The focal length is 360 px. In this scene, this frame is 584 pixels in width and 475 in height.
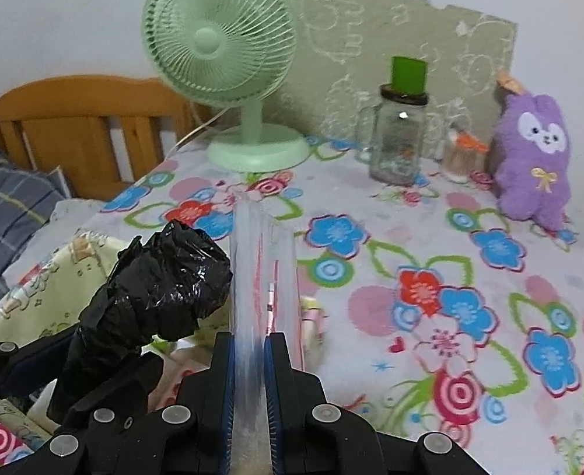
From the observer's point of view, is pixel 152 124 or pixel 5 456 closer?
pixel 5 456

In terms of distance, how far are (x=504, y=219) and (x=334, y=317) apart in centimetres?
33.6

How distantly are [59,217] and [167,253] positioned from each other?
64.1cm

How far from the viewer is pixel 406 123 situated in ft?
1.549

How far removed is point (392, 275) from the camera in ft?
1.228

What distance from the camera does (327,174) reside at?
0.551 m

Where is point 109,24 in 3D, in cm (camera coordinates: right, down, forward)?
(-39.4, -49.3, 63.6)

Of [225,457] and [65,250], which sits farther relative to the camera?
[65,250]

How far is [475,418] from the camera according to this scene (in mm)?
241

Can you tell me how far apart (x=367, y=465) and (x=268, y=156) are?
0.520m

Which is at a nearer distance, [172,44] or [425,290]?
[425,290]

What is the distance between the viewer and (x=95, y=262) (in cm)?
26.3

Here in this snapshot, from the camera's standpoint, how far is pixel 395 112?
0.466 meters

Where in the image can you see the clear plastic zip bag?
(263, 262)

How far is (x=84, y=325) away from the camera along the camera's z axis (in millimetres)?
114

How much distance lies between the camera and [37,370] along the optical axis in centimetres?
10.8

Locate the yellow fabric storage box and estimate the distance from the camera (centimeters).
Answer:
(41, 297), 21.6 centimeters

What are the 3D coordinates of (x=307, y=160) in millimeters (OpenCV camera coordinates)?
(26, -128, 587)

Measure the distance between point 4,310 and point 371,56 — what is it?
622 mm
